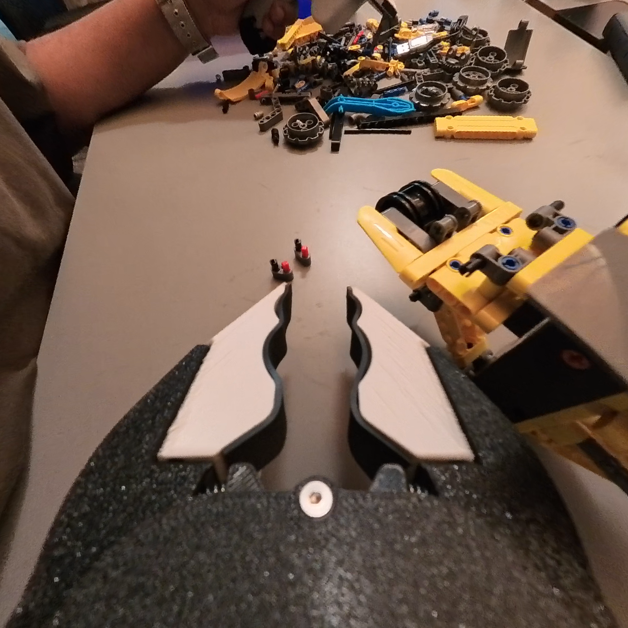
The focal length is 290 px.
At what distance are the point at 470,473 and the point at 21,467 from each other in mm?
224

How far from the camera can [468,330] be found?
153 mm

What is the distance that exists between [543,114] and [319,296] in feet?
0.982

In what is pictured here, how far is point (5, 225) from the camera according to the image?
0.192 metres

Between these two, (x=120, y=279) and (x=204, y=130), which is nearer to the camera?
(x=120, y=279)

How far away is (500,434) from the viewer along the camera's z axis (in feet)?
0.216

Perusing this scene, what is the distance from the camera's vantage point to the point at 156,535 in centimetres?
4.8

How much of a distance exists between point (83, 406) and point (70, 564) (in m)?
0.162

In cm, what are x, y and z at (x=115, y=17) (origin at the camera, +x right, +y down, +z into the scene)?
(-19.7, -29.5, 29.5)

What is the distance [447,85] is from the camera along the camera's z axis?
0.301 metres

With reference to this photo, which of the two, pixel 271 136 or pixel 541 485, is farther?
pixel 271 136

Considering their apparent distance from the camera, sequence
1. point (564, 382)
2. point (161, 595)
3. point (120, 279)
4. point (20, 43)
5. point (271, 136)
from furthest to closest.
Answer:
point (20, 43) → point (271, 136) → point (120, 279) → point (564, 382) → point (161, 595)

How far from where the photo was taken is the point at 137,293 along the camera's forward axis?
213mm

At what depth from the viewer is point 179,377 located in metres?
0.083

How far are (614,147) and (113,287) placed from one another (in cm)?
43.6

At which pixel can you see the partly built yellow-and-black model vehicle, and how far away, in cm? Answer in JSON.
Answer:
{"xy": [499, 287], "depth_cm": 10.4}

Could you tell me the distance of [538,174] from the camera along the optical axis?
9.45 inches

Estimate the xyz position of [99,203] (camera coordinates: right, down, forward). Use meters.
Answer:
(-0.190, -0.098, 0.262)

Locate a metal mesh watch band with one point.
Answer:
(179, 23)
